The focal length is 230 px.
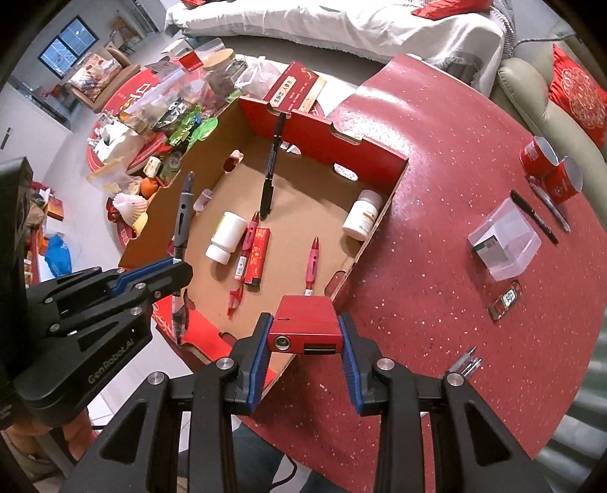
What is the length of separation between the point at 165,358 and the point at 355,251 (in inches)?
40.92

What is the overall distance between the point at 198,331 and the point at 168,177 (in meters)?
0.497

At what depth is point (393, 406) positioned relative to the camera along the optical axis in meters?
0.054

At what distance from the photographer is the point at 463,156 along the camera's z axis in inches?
11.60

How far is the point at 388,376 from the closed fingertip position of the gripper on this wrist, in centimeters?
6.7

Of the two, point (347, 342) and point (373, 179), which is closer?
point (347, 342)

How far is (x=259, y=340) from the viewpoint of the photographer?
0.299 feet

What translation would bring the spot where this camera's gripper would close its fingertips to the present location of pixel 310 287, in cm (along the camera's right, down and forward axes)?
(0.4, -0.3, 15.5)

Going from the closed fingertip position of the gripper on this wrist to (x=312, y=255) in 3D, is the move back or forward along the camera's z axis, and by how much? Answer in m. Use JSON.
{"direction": "forward", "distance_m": 0.157}

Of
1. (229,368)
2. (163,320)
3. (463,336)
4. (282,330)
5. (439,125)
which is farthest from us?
(439,125)

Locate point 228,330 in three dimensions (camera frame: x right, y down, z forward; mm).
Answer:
(-104, 94, 294)

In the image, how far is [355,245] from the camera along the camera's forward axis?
290 mm

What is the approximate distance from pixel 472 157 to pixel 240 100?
373 millimetres

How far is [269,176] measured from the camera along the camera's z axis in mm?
283

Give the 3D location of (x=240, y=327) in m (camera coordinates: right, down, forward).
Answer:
(-0.087, 0.089, 0.292)

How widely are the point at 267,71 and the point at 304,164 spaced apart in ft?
1.406

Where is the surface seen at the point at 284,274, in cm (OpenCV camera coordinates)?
(-2.8, 1.8, 29.6)

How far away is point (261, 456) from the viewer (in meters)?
0.323

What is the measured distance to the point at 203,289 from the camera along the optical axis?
309 mm

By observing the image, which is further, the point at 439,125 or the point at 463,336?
the point at 439,125

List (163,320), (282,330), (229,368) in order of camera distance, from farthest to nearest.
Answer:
(163,320)
(282,330)
(229,368)

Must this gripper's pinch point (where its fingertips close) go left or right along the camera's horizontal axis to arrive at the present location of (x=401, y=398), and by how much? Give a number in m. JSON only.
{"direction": "right", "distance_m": 0.027}

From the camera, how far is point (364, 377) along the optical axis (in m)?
0.070

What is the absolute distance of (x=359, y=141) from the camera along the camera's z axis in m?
0.231

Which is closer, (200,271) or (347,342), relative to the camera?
(347,342)

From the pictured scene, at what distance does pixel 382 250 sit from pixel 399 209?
0.204 ft

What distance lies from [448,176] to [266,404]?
16.54 inches
